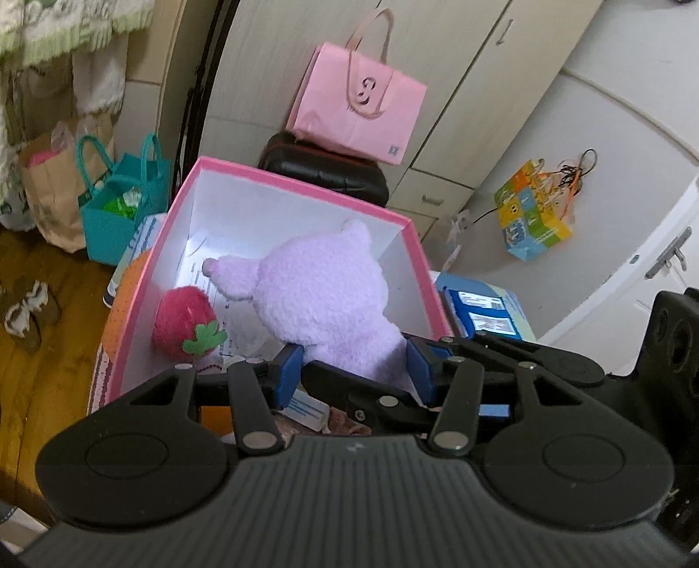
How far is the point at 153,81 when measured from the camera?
0.750m

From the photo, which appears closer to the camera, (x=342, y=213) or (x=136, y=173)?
(x=342, y=213)

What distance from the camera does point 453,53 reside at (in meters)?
0.790

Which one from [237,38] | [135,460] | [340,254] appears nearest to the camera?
[135,460]

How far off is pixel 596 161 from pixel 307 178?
2.877ft

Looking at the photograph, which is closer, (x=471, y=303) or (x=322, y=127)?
(x=471, y=303)

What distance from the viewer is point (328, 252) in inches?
6.12

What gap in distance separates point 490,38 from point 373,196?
0.647 m

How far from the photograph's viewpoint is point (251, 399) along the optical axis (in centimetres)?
7.9

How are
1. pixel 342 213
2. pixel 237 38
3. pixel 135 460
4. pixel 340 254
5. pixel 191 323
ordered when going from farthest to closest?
pixel 237 38 > pixel 342 213 > pixel 191 323 > pixel 340 254 > pixel 135 460

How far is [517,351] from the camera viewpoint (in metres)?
0.163

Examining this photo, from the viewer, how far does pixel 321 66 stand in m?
0.704

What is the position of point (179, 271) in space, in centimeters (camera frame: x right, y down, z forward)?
(-16.3, 0.2, 27.6)

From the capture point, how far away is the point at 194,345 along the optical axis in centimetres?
20.2

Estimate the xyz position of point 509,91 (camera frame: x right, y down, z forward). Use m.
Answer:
(0.544, -0.619, 0.915)

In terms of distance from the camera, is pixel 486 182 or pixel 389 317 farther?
pixel 486 182

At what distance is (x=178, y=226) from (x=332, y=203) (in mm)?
135

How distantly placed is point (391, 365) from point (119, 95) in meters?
1.099

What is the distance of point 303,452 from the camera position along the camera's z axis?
0.187 ft

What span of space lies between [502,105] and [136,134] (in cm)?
127.6

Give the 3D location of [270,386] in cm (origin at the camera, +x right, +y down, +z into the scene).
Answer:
(-2.7, 3.8, 9.9)

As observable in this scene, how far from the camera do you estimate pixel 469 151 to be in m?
1.101

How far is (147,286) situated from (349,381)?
0.425ft
